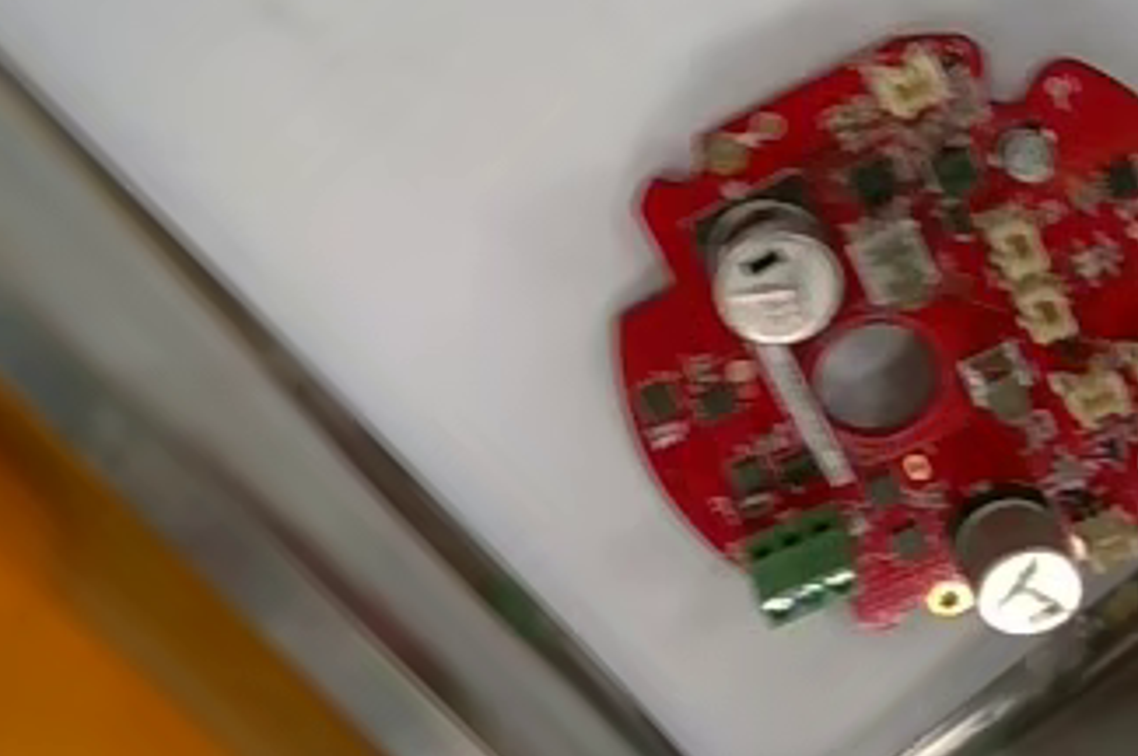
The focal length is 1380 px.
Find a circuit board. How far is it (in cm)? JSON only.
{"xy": [863, 316], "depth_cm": 20.0}
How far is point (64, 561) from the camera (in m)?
0.204
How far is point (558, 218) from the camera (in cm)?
19.6
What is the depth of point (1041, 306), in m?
0.196
